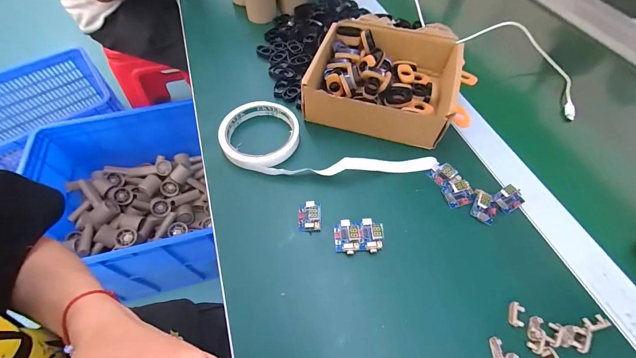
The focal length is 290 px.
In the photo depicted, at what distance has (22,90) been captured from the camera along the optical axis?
1.01 metres

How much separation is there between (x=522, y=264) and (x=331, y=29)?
0.34m

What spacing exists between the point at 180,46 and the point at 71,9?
28.2 cm

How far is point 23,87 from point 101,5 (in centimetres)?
58.6

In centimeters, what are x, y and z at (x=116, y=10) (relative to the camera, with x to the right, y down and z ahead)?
(-49.7, -41.6, 71.5)

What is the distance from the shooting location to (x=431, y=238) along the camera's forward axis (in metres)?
0.28

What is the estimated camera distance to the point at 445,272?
0.27 m

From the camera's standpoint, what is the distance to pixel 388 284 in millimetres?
259

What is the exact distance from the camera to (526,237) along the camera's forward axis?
282 mm

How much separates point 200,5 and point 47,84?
89.1 centimetres

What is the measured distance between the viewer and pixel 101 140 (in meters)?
0.92

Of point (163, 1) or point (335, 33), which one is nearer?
point (335, 33)

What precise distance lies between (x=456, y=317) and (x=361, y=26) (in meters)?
0.35

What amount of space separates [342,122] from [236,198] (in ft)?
0.49

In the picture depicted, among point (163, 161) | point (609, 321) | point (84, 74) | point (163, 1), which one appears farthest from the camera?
point (84, 74)

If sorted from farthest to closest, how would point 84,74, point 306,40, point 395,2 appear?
1. point 84,74
2. point 395,2
3. point 306,40

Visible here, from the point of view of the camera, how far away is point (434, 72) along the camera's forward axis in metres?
0.40

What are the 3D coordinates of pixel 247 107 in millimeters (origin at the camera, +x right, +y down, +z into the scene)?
(-87, -88, 358)

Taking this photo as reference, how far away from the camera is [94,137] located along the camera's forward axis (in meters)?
0.90

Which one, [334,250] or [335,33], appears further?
[335,33]

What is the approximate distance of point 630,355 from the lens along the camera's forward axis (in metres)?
0.23

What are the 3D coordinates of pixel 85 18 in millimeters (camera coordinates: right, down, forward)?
(-600, -416, 750)
